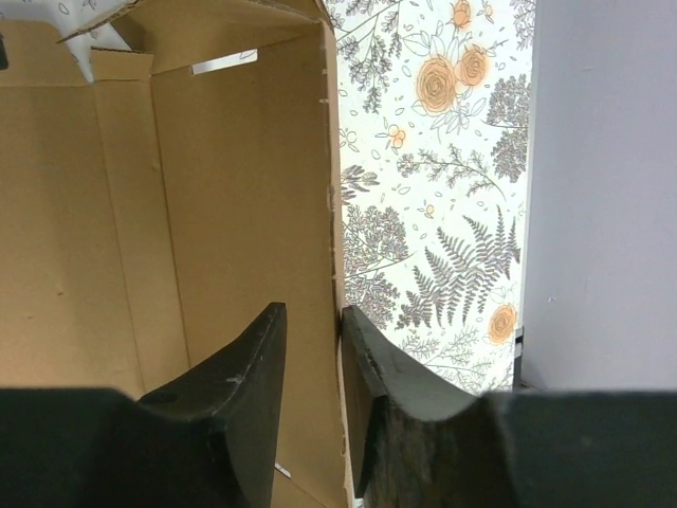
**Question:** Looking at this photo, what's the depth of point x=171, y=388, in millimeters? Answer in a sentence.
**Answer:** Point x=171, y=388 is at a depth of 79 mm.

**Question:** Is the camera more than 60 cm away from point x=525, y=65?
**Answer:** no

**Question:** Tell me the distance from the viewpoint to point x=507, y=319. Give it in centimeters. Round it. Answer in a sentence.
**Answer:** From the lens, point x=507, y=319 is about 46 cm away.

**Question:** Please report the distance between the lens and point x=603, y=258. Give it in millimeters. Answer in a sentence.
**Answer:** The distance between the lens and point x=603, y=258 is 454 mm.

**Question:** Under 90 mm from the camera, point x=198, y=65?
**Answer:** no

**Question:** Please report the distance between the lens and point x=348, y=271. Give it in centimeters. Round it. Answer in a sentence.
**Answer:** Measured from the camera, point x=348, y=271 is 34 cm away.

